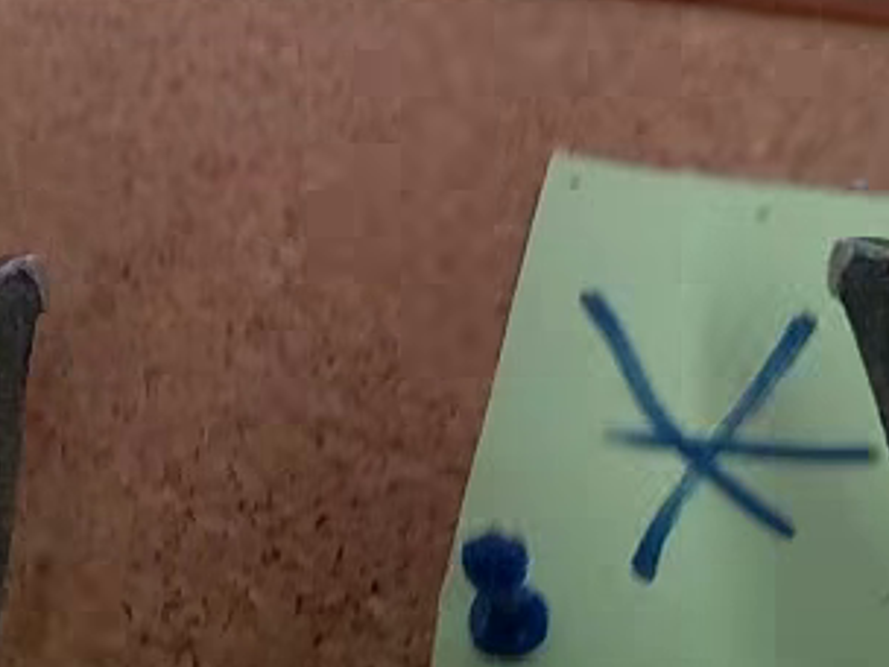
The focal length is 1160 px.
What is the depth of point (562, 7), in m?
0.18
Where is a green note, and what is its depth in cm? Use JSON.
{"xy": [747, 504], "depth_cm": 12.0}
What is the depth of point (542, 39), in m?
0.18
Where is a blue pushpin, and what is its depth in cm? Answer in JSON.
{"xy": [504, 598], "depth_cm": 11.2}
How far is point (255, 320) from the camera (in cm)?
14.4
